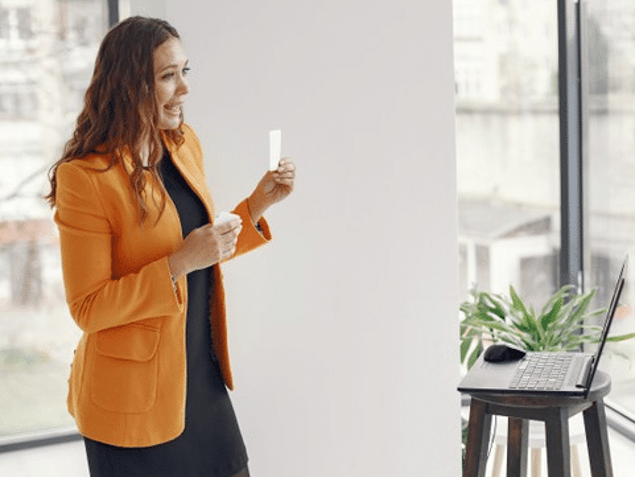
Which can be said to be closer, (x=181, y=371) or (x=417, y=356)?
(x=181, y=371)

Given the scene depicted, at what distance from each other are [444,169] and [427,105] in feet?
0.62

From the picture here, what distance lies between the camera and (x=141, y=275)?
2.21m

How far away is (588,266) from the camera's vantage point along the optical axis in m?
4.43

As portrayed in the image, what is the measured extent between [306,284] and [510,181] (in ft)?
5.89

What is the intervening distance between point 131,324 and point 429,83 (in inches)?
46.8

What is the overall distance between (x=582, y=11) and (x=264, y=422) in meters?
2.33

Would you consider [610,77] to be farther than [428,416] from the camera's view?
Yes

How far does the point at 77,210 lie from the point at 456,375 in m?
1.36

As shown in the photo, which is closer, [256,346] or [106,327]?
[106,327]

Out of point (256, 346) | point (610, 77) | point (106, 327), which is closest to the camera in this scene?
point (106, 327)

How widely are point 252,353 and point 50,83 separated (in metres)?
1.42

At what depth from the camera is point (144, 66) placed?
2236 mm

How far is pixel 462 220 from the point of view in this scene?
446 centimetres

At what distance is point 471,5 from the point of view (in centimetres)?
439

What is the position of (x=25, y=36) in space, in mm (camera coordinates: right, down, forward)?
(-1003, -695, 3689)

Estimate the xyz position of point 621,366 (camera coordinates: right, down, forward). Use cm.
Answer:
(123, 52, 427)

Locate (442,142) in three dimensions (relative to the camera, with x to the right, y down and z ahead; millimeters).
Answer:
(357, -274, 3018)

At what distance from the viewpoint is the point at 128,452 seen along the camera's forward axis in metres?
2.28

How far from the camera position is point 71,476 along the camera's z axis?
3635 millimetres

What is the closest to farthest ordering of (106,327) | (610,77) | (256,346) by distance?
(106,327) → (256,346) → (610,77)

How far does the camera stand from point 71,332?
12.6 feet

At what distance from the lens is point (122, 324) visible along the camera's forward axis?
226 cm
